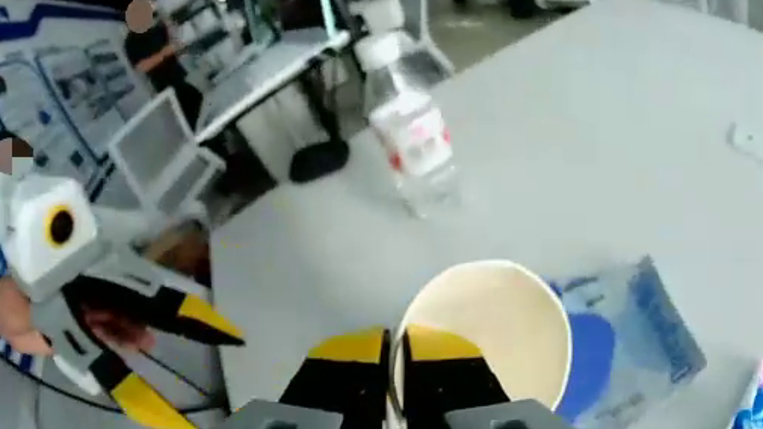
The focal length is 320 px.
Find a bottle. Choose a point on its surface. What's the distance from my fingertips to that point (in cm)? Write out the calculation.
Where the fingertips would meet: at (410, 314), depth ≈ 12.8 cm
Bottle: at (404, 115), depth ≈ 23.6 cm
Ahead = object depth - fingertip depth = 23.6 - 12.8 = 10.8 cm
Right of the fingertips ≈ 0.4 cm
Down from the fingertips ≈ -10.5 cm
Distance = √(ahead² + right² + down²) = √(10.8² + 0.4² + (-10.5)²) = 15.1 cm
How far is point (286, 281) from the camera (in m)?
0.315
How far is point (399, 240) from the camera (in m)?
0.304
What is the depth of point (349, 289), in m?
0.280
